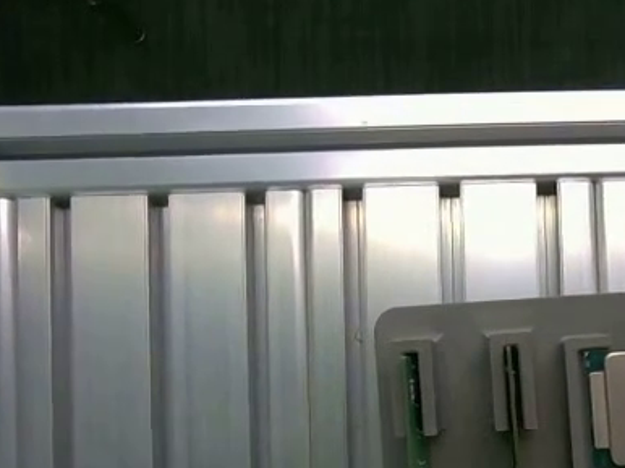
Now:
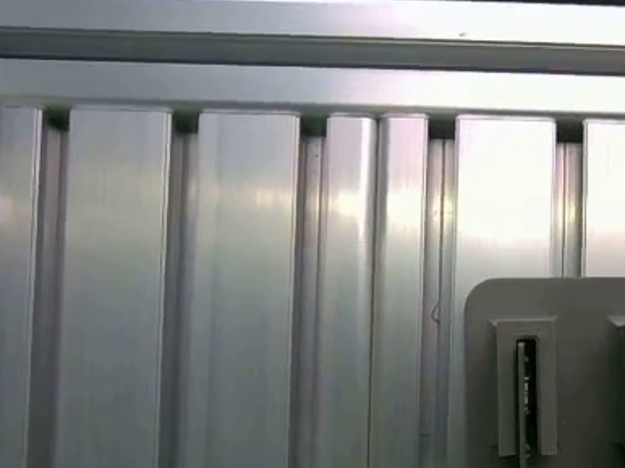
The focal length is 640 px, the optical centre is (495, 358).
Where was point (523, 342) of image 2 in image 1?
[407, 355]
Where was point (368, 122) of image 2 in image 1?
[297, 193]
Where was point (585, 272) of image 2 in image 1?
[466, 297]
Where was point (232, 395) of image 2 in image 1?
[205, 406]
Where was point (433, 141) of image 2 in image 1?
[348, 203]
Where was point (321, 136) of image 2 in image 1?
[262, 205]
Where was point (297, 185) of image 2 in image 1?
[245, 244]
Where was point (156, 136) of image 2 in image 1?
[136, 213]
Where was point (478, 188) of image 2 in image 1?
[382, 239]
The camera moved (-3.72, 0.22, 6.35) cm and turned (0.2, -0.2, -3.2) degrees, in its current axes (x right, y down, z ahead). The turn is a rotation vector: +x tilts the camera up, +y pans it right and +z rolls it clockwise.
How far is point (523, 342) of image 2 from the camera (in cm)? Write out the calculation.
Same point in image 1: (407, 355)
Lens distortion: small
Without the rotation = (407, 355) rotated by (-0.2, 0.2, 3.2) degrees = (410, 352)
Shift in x = 410 - 523 = -113 px
Pixels from centre = 410 - 495 = -85 px
Depth = (focal length * move right - pixels from centre * move ahead) / shift = (640 * (-3.72) - (-85) * 6.35) / (-113) = (-2380.8 - (-539.75)) / (-113) = -1841.05 / (-113) = 16.3 cm
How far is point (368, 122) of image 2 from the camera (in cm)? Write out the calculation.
Same point in image 1: (297, 193)
Lens distortion: small
Without the rotation = (297, 193) rotated by (-0.2, 0.2, 3.2) degrees = (309, 185)
Shift in y = 185 - 122 = 63 px
Pixels from centre = 185 - 358 = -173 px
Depth = (focal length * move down - pixels from centre * move ahead) / shift = (640 * 0.22 - (-173) * 6.35) / 63 = (140.8 - (-1098.55)) / 63 = 1239.35 / 63 = 19.7 cm
